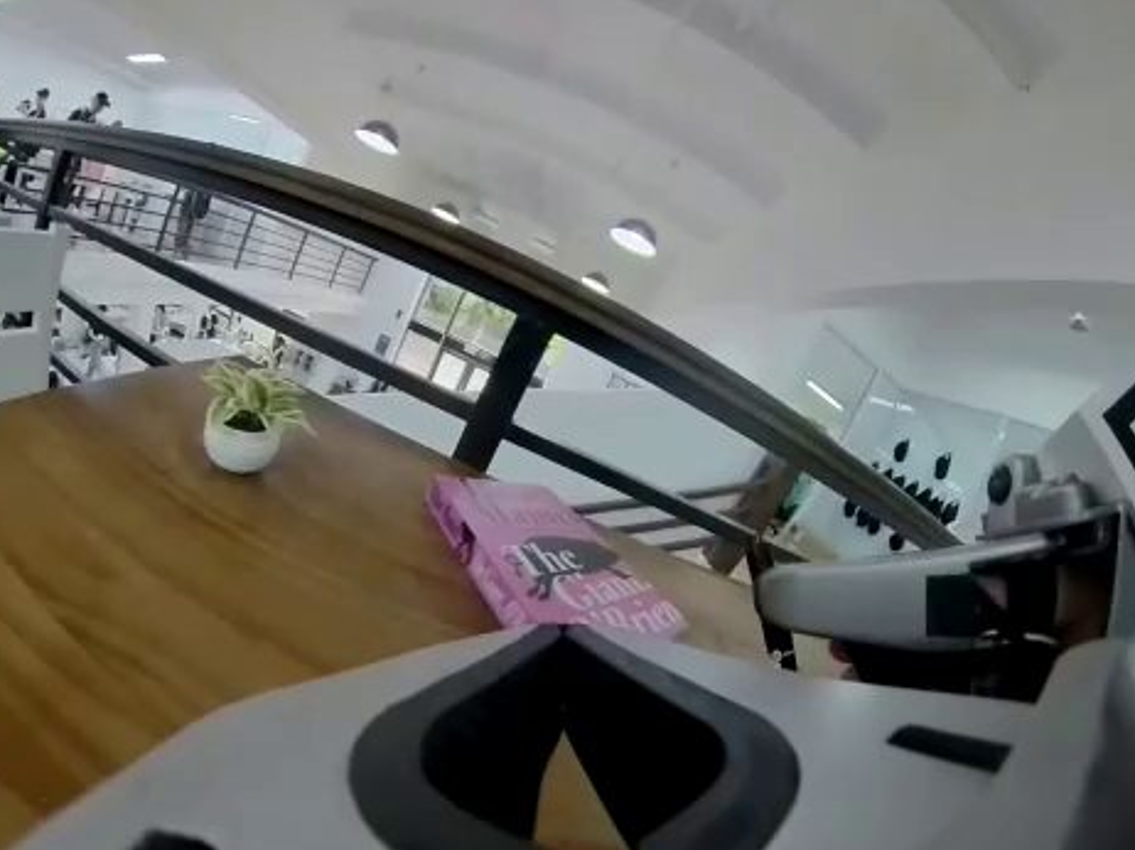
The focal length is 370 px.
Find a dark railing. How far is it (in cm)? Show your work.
Location: (549, 305)
Endpoints: (432, 404), (511, 251)
Size in the image = √((511 − 432)² + (404 − 251)²) = 172 px
Real size ≈ 25.1 cm
Depth = focal length × real size ÷ size in the image = 370 × 25.1 ÷ 172 = 54.0 cm
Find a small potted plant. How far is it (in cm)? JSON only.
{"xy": [254, 406], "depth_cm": 23.7}
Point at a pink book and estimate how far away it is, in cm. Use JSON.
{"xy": [534, 558], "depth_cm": 30.5}
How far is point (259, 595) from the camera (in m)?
0.173
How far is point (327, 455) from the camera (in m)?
0.344
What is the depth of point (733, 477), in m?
2.143
